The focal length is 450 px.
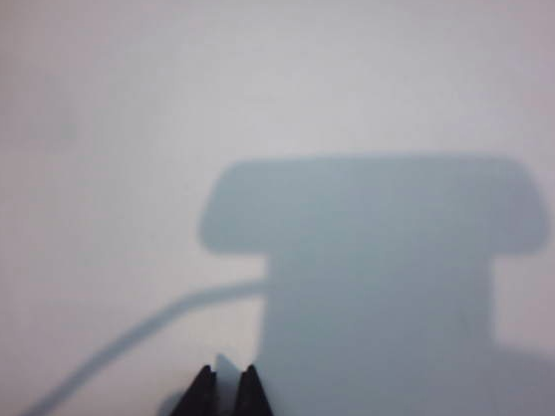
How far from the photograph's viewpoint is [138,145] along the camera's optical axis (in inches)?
4.82

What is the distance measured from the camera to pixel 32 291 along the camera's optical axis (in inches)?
4.70

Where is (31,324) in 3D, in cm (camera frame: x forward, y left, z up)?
(11.8, 6.4, -3.0)

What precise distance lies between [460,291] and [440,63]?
58 mm

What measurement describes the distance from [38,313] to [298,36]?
0.331 ft

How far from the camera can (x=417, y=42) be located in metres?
0.120

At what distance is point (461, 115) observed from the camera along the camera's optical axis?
4.53 inches

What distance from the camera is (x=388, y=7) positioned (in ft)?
0.401

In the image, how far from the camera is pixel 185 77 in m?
0.125

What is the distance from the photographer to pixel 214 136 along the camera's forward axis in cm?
12.0

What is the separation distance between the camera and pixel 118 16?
0.131m

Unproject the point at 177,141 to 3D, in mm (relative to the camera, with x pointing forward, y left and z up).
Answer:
(121, 27, 18)

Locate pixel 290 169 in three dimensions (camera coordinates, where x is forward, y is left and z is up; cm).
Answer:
(11.6, -0.3, 1.0)

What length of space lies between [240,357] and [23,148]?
0.274 feet

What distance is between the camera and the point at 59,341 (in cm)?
11.6

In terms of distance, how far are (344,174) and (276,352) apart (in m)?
0.047

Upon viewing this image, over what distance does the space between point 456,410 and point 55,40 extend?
145mm

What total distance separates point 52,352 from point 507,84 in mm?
134
